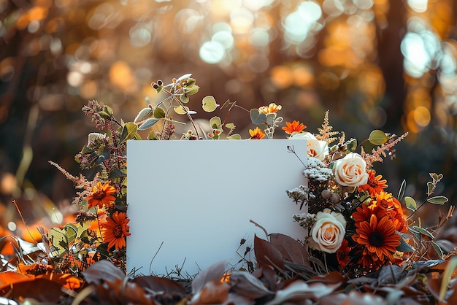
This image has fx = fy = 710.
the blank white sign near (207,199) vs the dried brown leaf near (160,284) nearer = dried brown leaf
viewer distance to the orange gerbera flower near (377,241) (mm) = 1030
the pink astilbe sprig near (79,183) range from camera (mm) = 1102
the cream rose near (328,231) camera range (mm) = 1017
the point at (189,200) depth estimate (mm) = 1053
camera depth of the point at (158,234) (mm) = 1051
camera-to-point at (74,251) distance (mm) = 1132
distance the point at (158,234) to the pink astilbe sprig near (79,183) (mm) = 154
